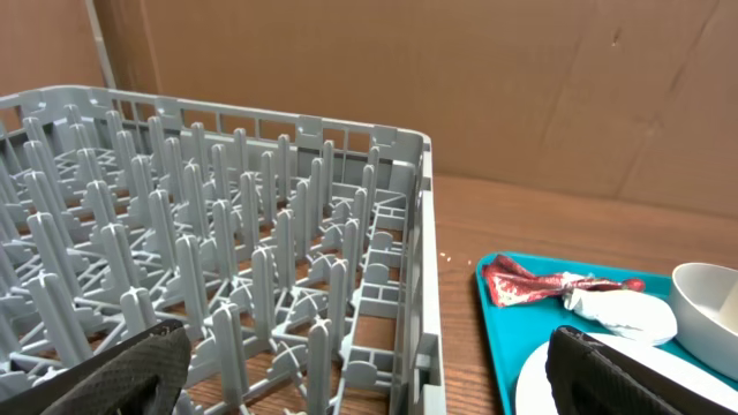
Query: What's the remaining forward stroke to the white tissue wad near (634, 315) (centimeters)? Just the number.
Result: 17.4
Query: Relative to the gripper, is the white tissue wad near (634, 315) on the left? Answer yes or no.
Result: no
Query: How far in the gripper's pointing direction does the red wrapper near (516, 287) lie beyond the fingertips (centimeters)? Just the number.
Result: 21.7
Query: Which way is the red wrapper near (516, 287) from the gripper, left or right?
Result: right
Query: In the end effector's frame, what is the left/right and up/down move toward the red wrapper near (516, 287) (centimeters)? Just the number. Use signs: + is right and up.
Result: [13.9, -15.2]
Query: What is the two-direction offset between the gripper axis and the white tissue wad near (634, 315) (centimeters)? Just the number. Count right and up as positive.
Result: [22.6, -14.8]
